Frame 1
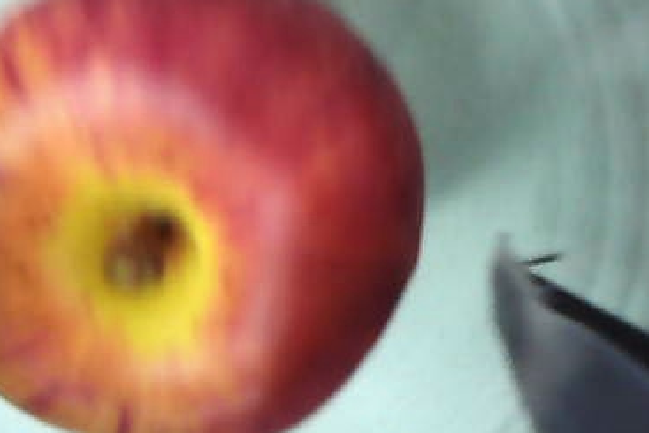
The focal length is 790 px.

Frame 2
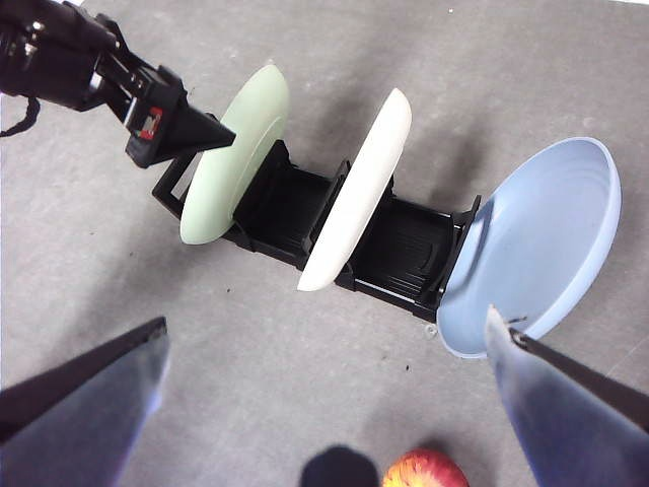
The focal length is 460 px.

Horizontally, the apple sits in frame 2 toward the right.
